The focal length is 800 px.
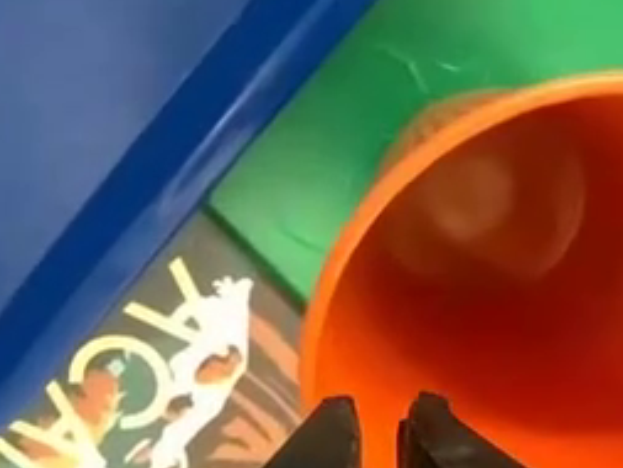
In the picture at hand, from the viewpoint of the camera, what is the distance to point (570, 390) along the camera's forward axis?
168 mm

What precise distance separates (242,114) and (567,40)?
3.19 inches

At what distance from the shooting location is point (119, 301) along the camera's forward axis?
21.4cm

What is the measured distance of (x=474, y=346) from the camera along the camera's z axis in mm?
192

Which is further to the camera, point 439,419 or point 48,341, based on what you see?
point 48,341

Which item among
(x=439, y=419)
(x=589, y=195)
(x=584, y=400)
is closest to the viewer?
(x=439, y=419)

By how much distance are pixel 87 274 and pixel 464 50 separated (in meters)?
0.108

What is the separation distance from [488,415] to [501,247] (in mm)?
52

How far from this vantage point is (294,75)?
0.182m

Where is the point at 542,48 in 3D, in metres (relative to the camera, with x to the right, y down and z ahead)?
(0.056, -0.045, 0.198)

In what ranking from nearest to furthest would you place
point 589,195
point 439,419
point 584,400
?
point 439,419 < point 584,400 < point 589,195

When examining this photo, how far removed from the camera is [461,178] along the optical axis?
0.199m

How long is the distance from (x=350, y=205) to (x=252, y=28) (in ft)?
0.167

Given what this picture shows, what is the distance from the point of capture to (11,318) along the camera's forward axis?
217 mm

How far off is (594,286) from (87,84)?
0.132 m

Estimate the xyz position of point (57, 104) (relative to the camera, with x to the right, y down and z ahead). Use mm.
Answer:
(-64, -32, 206)

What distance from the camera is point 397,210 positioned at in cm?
20.3

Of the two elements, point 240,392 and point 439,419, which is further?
point 240,392

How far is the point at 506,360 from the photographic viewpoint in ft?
0.606

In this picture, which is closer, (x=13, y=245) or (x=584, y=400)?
(x=584, y=400)

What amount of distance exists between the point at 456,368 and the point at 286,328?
0.052 metres

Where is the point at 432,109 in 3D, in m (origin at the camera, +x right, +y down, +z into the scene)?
(0.030, -0.030, 0.200)

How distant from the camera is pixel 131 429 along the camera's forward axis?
0.226 metres
